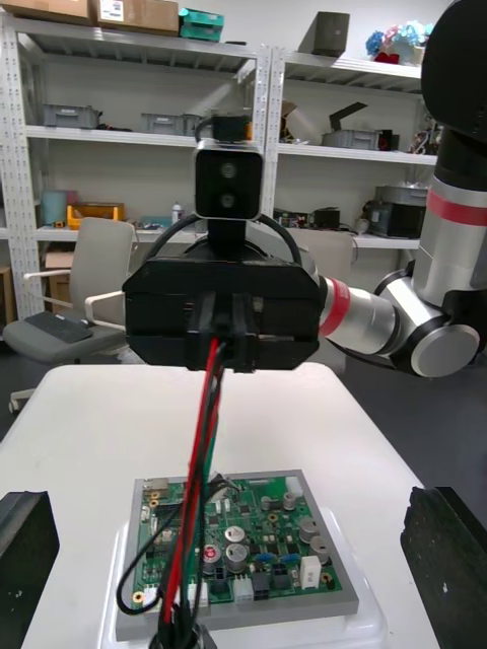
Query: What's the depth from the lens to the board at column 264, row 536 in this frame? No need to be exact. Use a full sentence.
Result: Looking through the camera, the board at column 264, row 536 is about 15 in away.
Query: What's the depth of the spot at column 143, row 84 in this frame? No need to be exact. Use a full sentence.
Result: Looking through the camera, the spot at column 143, row 84 is about 98 in away.
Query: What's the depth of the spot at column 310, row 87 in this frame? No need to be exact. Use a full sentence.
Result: Looking through the camera, the spot at column 310, row 87 is about 106 in away.
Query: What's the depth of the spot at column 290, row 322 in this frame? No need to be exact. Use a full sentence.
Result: Looking through the camera, the spot at column 290, row 322 is about 9 in away.
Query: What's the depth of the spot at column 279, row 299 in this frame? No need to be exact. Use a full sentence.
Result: Looking through the camera, the spot at column 279, row 299 is about 9 in away.
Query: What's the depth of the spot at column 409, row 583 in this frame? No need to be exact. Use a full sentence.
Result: Looking through the camera, the spot at column 409, row 583 is about 20 in away.
